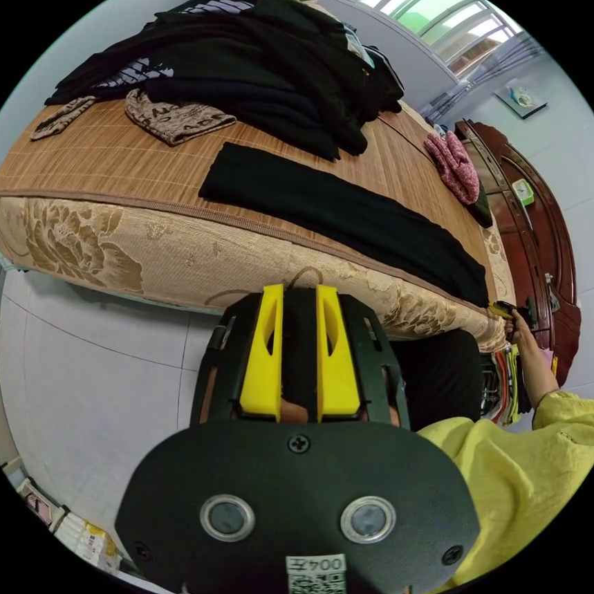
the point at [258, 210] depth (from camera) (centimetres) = 25.7
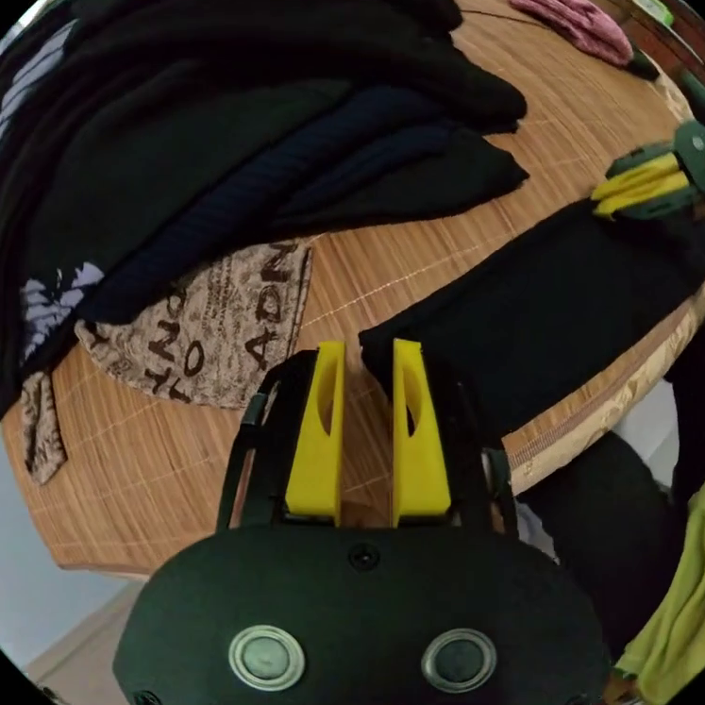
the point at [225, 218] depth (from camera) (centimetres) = 17.2
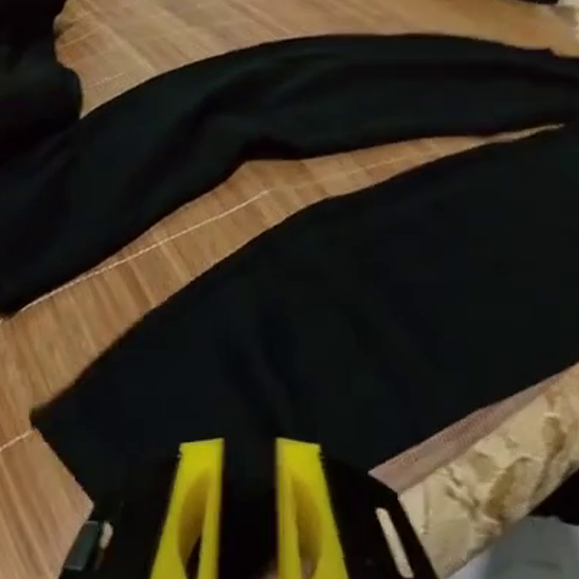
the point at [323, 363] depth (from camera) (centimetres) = 20.1
